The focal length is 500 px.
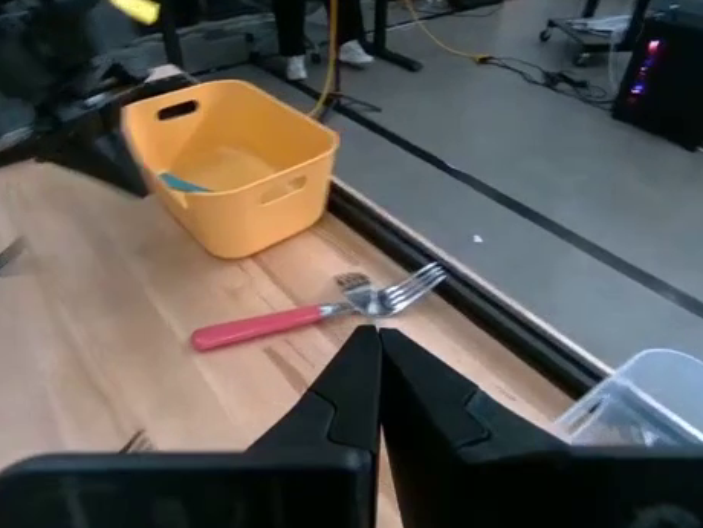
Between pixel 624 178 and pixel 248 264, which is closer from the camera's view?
pixel 248 264

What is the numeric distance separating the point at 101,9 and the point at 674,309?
178.7 centimetres

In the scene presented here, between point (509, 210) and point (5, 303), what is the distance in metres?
1.887

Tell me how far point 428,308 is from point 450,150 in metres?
2.111

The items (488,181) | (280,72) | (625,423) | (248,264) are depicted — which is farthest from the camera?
(280,72)

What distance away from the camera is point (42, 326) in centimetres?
36.8

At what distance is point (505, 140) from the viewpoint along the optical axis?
2.467 m

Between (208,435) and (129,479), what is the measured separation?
295 millimetres

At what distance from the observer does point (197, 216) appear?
394 millimetres

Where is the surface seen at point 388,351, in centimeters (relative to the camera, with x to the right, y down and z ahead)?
(0.7, 1.6, 9.1)

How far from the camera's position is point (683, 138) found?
2.417 metres

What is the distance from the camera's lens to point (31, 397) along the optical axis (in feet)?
1.055

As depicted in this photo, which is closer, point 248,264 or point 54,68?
point 54,68

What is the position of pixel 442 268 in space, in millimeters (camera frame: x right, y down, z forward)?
(72, 4, 400)

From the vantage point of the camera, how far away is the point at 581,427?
0.261m

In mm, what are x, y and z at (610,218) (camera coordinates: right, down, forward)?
(1021, -181, 1982)

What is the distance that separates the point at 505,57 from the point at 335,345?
11.335 feet

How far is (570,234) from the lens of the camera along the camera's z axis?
1.898 m

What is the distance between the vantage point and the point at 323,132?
0.442 meters

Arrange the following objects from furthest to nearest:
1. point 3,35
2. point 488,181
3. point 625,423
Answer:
1. point 488,181
2. point 3,35
3. point 625,423

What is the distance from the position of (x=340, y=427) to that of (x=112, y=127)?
1.256 ft

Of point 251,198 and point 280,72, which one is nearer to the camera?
point 251,198

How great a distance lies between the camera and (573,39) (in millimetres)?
3394
